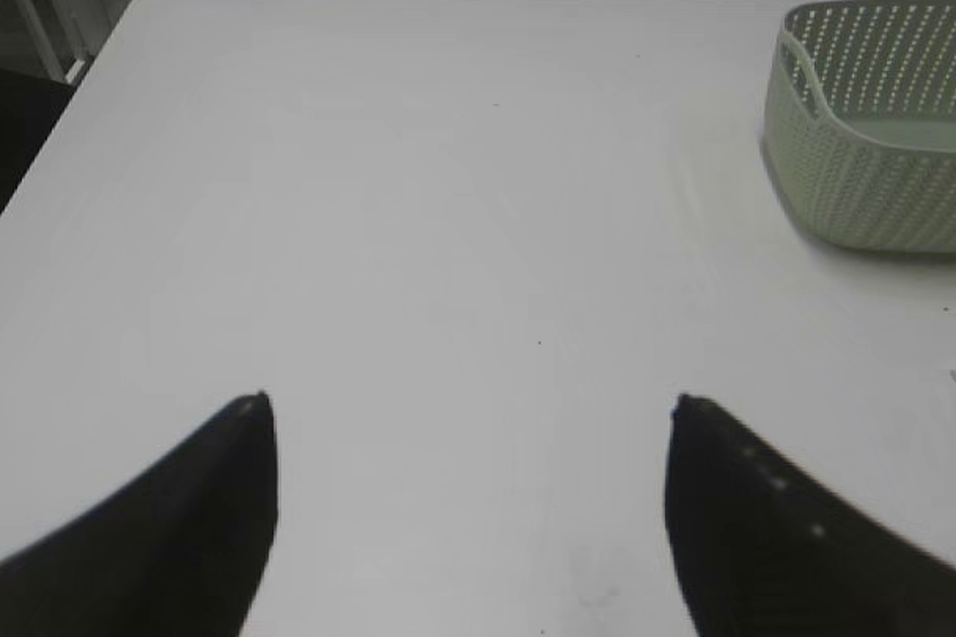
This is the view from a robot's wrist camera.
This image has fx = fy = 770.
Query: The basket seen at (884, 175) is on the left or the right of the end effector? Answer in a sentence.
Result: From the hand's current position, the basket is to the right.
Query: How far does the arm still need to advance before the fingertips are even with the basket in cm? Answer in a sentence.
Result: Moving straight along its axis, the tool tip reaches the level of the basket after 30.0 cm.
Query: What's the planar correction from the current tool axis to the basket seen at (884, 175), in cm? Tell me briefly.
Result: You'd move 22.5 cm right and 4.2 cm down.
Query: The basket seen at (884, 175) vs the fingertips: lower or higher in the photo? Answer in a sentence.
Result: The basket seen at (884, 175) is higher in the photo.
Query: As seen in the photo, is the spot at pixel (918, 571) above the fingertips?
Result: No.
